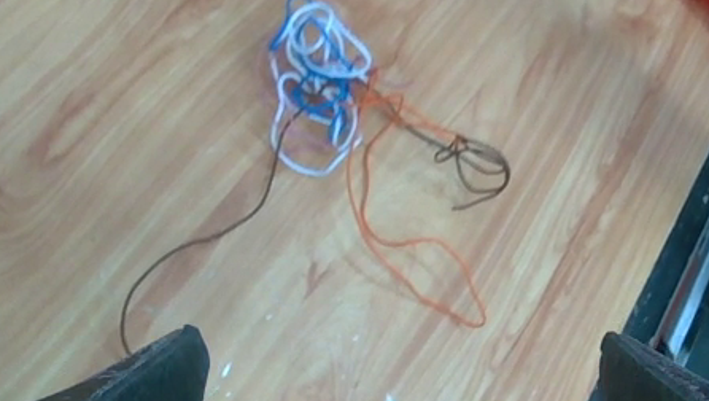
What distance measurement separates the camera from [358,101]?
17.84 inches

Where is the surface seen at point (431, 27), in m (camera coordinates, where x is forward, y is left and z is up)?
(0.497, -0.056, 0.121)

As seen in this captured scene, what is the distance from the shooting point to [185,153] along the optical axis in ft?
1.35

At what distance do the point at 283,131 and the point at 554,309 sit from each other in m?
0.22

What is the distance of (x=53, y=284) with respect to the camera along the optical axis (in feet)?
1.20

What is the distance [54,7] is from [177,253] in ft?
0.51

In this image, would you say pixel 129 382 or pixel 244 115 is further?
pixel 244 115

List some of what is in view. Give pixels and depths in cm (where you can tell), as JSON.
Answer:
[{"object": "dark strand", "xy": [196, 242]}, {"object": "knot", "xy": [315, 77], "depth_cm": 42.7}, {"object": "orange strand", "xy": [468, 282]}]

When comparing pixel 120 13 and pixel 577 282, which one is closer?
pixel 120 13

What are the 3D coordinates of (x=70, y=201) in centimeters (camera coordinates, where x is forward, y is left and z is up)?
(38.2, 15.2, -0.1)

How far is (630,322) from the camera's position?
0.48 m

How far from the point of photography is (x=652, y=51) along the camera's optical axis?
569 millimetres

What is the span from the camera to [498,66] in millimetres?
508

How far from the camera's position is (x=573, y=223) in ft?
1.61

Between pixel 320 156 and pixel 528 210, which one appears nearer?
pixel 320 156

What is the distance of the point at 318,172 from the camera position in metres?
0.43

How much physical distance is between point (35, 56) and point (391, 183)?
0.22 m

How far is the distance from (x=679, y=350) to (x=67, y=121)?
0.44m
